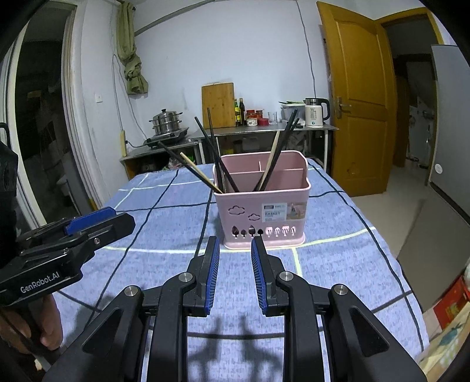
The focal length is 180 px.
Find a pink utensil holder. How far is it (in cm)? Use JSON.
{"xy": [275, 212], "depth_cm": 26.8}
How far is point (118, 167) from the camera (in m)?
1.328
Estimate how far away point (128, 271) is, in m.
0.276
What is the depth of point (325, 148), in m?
1.288
